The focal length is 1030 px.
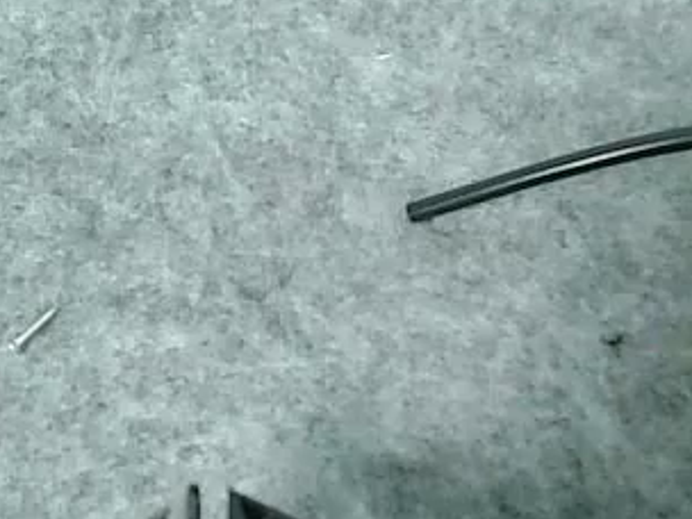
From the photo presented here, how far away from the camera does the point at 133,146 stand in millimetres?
173

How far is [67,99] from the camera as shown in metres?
0.172

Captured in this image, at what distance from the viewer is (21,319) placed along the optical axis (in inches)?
6.64

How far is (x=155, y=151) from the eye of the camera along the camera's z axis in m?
0.173
